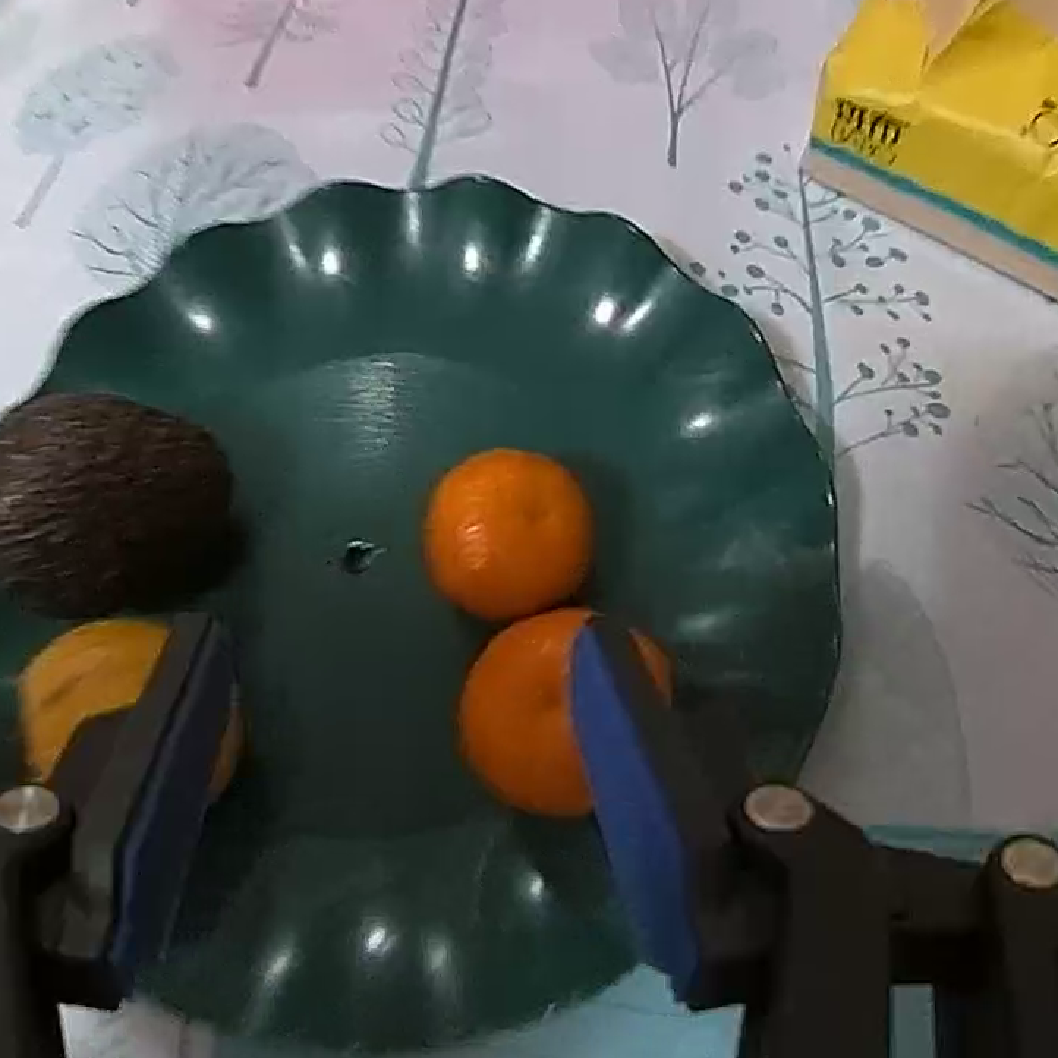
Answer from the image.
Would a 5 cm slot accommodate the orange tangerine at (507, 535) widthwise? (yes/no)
Yes
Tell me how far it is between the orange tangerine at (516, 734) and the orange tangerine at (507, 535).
Around 4.5 cm
